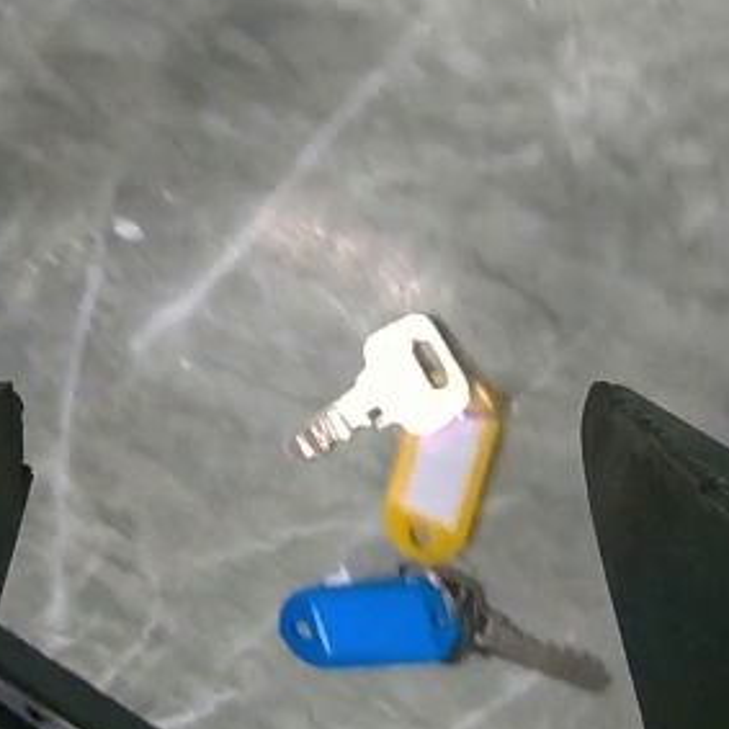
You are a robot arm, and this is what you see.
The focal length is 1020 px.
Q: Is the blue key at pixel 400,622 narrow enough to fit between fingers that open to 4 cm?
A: Yes
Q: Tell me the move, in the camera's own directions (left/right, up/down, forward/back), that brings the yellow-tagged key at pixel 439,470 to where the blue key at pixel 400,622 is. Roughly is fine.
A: 1 cm to the left / 4 cm down / 1 cm forward
